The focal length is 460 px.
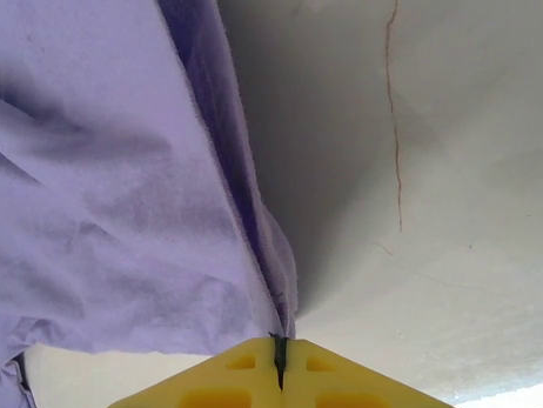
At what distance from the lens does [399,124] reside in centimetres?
14.2

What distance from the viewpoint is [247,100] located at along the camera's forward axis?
17.7 centimetres

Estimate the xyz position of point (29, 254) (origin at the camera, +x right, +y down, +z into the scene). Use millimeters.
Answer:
(-151, 32, 289)

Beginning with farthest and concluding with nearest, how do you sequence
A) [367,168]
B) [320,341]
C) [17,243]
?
[17,243] > [320,341] > [367,168]

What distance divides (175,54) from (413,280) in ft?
0.390

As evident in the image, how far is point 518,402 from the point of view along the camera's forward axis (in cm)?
13.9

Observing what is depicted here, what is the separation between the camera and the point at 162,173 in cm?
19.7

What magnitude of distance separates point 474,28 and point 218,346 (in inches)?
6.42

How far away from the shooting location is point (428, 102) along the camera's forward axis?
0.443 ft

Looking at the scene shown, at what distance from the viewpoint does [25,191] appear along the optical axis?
0.266 meters

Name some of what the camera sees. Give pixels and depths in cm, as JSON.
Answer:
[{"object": "cloth", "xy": [80, 174], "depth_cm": 21.6}]

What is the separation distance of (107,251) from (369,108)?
161 mm

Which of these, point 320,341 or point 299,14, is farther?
point 320,341

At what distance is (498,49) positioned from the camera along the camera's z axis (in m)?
0.120

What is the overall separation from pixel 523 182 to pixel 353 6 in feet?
0.239

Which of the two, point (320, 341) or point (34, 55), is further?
point (34, 55)

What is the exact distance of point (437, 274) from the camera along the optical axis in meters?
0.146

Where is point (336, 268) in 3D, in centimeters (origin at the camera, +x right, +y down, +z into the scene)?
(2.4, 2.4, 16.9)
